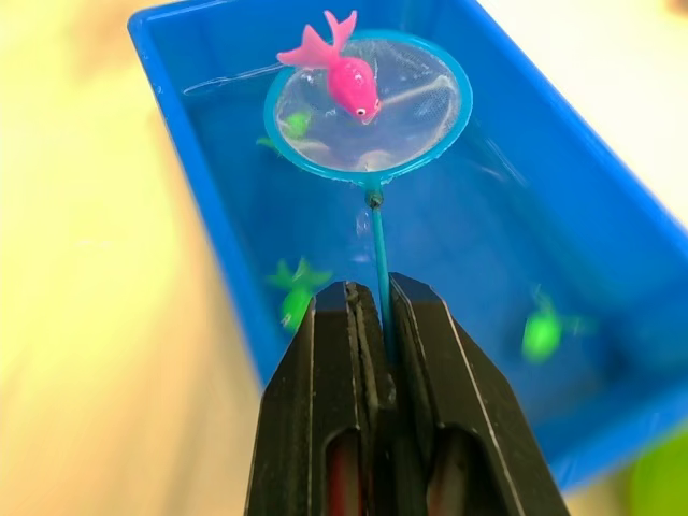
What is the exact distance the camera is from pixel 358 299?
0.080 meters

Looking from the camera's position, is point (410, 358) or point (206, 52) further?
point (206, 52)

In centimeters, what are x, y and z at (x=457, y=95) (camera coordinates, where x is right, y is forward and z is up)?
(4.3, 15.9, 6.1)

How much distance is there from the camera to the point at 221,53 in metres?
0.259

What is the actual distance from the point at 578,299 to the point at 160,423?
21.9 centimetres

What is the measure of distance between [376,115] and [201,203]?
0.269ft

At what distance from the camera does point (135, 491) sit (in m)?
0.188

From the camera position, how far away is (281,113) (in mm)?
163

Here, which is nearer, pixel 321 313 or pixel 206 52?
pixel 321 313

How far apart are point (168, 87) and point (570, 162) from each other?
0.680ft

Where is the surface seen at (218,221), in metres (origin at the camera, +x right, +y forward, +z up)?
(-0.052, 0.175, 0.014)

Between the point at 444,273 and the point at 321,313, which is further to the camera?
the point at 444,273

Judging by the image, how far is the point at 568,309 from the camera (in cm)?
21.5

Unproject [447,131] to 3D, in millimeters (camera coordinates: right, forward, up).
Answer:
(38, 153, 45)

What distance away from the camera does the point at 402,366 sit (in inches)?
2.78

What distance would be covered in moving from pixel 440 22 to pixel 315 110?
5.72 inches

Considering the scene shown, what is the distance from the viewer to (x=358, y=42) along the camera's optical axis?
17.3 centimetres

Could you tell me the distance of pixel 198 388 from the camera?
209 mm

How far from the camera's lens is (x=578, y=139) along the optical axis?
0.664 feet

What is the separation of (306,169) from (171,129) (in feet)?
0.290

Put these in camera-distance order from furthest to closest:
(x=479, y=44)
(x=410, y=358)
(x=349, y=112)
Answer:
1. (x=479, y=44)
2. (x=349, y=112)
3. (x=410, y=358)

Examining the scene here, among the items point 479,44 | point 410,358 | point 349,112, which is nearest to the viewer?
point 410,358
